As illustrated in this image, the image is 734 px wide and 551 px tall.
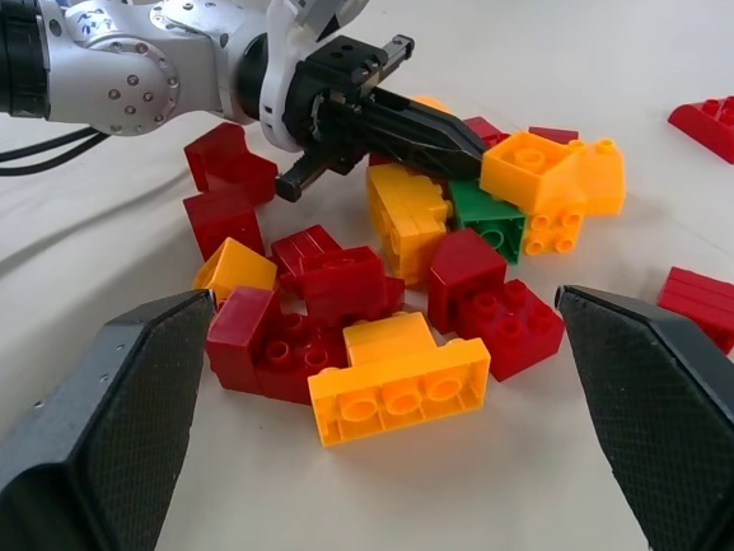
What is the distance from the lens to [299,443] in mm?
182

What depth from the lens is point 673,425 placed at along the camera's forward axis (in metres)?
0.068

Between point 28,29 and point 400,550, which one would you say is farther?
point 28,29

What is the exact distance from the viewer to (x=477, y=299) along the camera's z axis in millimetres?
198

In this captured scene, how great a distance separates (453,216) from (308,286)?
0.300 feet

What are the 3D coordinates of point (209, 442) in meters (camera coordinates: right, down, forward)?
(-0.058, 0.061, 0.185)

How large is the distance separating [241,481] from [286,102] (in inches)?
6.81

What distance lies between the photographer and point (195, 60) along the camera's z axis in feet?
0.827

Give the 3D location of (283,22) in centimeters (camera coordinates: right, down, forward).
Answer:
(-3.7, -11.3, 22.3)

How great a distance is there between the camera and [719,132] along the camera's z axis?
30.4 cm

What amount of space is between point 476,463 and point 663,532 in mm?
104

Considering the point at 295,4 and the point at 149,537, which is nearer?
the point at 149,537

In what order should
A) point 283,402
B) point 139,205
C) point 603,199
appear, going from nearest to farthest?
point 283,402 < point 603,199 < point 139,205

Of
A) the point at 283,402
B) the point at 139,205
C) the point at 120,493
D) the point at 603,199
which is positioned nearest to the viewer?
the point at 120,493

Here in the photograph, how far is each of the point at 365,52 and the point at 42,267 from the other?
209 mm

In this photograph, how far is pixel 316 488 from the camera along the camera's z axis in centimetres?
16.9

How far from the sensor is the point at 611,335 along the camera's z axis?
0.273ft

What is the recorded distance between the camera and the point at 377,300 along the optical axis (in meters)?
0.187

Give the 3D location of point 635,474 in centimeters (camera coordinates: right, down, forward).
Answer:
(4.1, 3.0, 7.7)

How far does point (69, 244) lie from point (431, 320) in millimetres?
214

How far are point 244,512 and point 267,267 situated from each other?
10.6cm

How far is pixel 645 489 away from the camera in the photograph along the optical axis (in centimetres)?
7.4

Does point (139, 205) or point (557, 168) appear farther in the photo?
point (139, 205)
